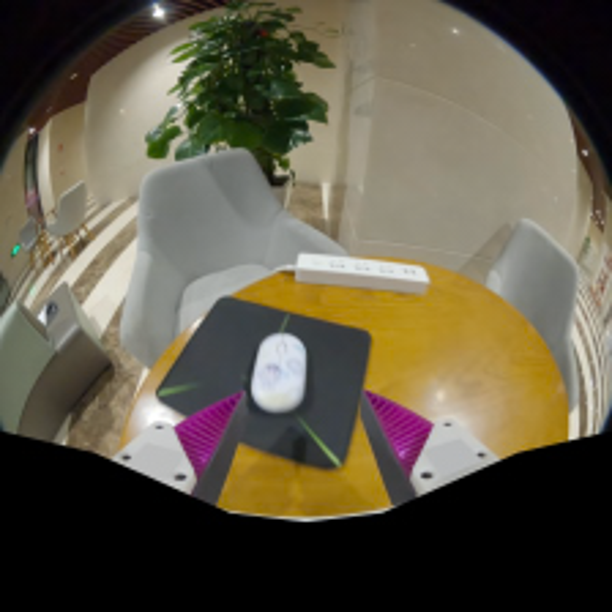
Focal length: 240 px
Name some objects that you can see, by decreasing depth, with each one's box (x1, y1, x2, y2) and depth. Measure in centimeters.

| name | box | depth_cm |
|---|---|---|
| gray armchair | [120, 150, 344, 369] | 82.9 |
| white power strip | [295, 254, 429, 295] | 39.1 |
| black mouse pad | [158, 298, 372, 467] | 29.3 |
| white computer mouse | [251, 333, 306, 413] | 26.4 |

